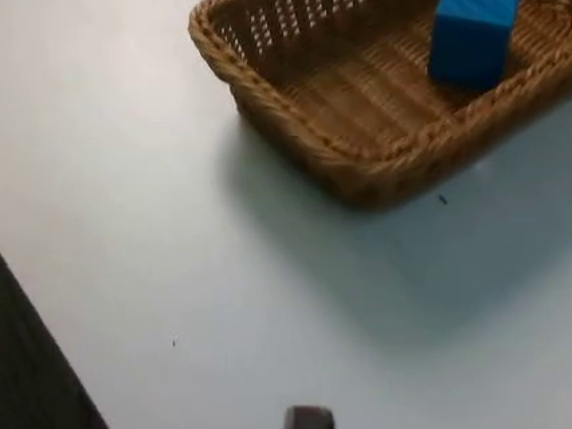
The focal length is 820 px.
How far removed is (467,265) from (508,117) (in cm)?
10.9

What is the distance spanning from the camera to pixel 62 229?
0.512m

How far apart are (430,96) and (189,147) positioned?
17.1 centimetres

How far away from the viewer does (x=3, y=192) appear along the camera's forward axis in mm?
532

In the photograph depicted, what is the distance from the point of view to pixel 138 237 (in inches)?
19.98

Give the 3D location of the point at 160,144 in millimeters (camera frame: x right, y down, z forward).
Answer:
(-86, -48, 560)

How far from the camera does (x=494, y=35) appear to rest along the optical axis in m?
0.544

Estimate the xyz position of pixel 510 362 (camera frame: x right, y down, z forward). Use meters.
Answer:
(0.123, 0.081, 0.448)

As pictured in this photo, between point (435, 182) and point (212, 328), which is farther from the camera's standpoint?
point (435, 182)

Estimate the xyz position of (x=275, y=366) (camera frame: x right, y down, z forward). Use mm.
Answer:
(-6, 84, 447)

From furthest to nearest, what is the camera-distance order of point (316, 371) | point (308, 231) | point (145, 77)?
point (145, 77)
point (308, 231)
point (316, 371)

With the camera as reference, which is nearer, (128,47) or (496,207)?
(496,207)

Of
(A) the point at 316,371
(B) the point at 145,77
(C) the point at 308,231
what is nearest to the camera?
(A) the point at 316,371

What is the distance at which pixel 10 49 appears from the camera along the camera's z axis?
2.056 feet

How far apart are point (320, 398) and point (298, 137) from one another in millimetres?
146

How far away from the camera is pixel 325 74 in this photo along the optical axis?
592 millimetres

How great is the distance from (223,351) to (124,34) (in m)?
0.297

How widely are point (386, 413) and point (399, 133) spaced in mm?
203

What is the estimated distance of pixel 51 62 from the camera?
2.020 ft

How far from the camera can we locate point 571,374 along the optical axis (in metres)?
0.443

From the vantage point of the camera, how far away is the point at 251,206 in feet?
1.715

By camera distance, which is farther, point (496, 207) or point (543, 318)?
point (496, 207)

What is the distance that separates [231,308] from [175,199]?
0.308 ft
